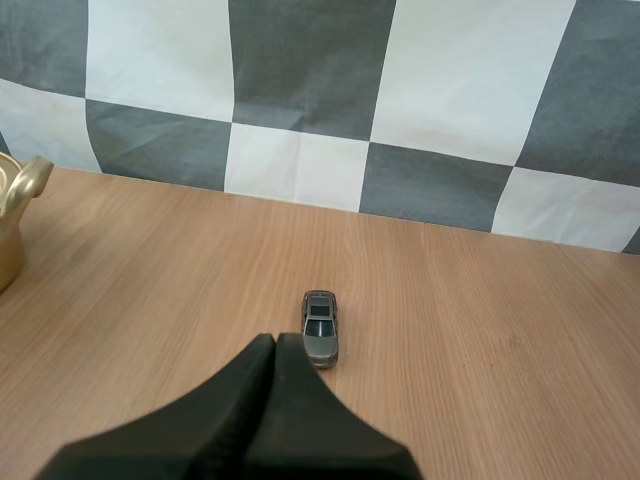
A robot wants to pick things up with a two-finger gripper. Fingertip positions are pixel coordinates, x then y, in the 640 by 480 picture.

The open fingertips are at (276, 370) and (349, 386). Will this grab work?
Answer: No

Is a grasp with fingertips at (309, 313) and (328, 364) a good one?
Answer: No

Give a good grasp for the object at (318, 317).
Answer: [[286, 329], [350, 335]]

